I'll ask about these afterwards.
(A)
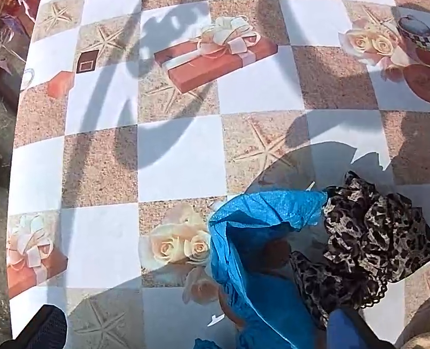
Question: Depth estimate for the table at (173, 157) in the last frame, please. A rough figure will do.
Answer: 0.23 m.

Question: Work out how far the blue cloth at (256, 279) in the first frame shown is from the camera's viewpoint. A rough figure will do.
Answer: 0.18 m.

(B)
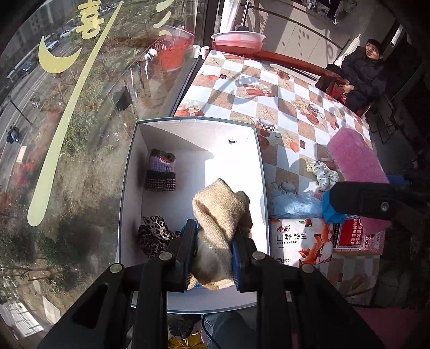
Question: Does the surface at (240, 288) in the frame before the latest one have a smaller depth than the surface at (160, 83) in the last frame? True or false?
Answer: True.

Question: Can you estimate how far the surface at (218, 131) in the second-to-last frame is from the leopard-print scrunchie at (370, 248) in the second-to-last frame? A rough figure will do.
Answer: 0.14 m.

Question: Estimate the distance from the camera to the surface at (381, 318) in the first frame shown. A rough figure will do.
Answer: 0.19 m.

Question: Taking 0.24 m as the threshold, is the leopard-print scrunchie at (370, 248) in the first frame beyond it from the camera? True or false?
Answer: False.

